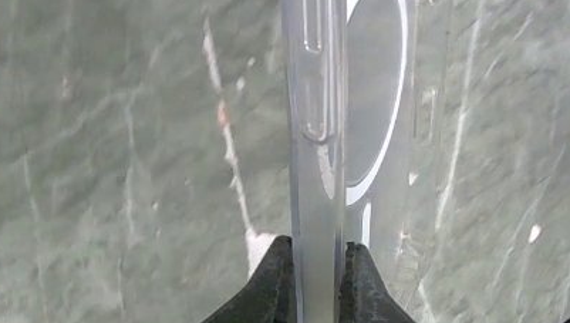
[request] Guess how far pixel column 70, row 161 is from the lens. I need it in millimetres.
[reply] Approx. 198 millimetres.
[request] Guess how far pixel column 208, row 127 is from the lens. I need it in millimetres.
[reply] Approx. 220 millimetres.
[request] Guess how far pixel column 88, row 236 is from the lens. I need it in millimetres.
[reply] Approx. 205 millimetres.
